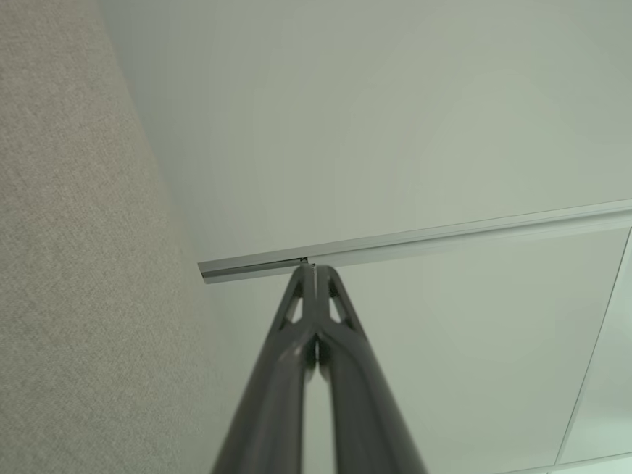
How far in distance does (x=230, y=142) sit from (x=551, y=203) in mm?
690

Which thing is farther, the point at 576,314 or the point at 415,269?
the point at 576,314

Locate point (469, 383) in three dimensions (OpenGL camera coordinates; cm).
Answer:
(45.4, -43.5, -102.1)

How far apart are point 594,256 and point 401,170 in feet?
1.815

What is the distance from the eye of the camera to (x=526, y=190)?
2.449 ft

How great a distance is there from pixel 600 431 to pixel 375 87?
1417 mm

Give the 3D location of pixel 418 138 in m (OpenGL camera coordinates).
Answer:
(0.197, 0.190, -0.685)

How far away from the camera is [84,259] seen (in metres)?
0.234

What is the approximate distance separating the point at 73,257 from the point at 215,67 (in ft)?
1.614

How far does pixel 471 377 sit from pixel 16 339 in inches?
43.09

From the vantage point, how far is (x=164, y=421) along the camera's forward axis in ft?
0.945

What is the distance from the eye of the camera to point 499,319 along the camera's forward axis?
2.999 feet

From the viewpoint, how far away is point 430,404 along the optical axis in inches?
41.45

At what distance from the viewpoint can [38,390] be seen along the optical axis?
17.8cm

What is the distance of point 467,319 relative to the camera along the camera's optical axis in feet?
2.986

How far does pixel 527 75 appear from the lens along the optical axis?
0.638 metres

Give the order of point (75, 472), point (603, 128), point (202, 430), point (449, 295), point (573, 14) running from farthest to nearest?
1. point (449, 295)
2. point (603, 128)
3. point (573, 14)
4. point (202, 430)
5. point (75, 472)

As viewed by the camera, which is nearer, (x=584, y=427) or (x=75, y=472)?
(x=75, y=472)

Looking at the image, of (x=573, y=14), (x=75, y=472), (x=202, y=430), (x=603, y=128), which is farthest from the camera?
(x=603, y=128)

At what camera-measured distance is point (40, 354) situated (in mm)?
185

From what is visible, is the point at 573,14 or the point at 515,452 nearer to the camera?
the point at 573,14

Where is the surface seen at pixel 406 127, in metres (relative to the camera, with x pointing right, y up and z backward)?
(0.172, 0.206, -0.674)

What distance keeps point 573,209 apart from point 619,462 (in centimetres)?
121.6
